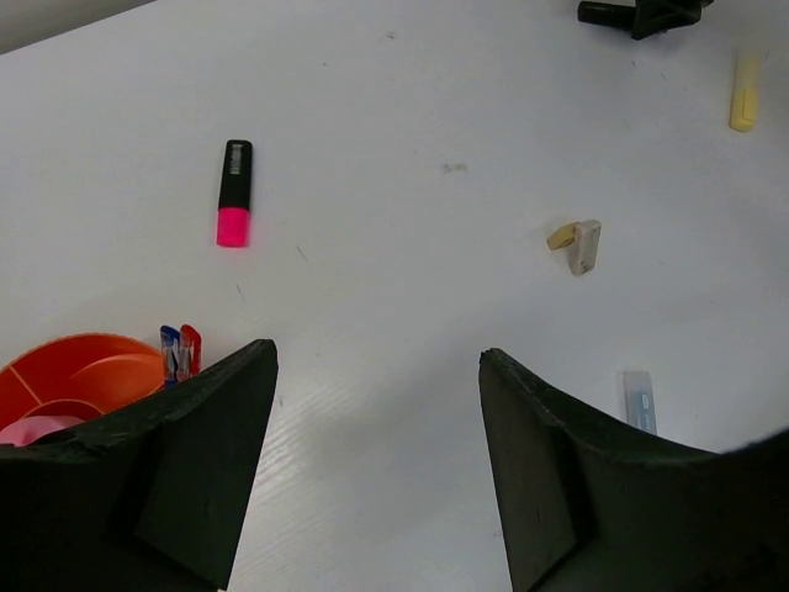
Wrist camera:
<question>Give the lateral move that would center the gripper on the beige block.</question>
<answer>right by 0.174 m</answer>
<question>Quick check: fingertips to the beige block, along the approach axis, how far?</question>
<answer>0.238 m</answer>
